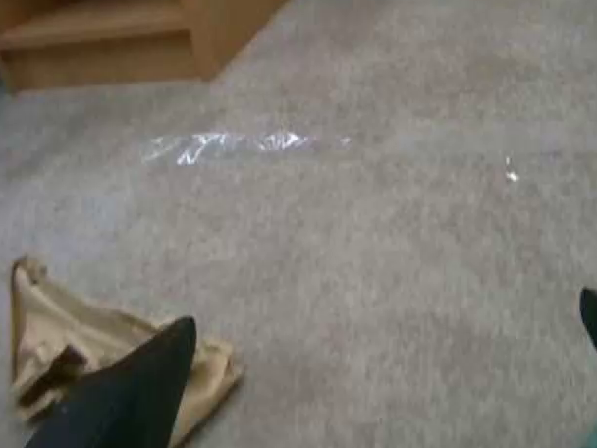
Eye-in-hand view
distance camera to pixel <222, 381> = 298 millimeters
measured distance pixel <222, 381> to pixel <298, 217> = 154 millimeters
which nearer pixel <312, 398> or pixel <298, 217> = pixel <312, 398>
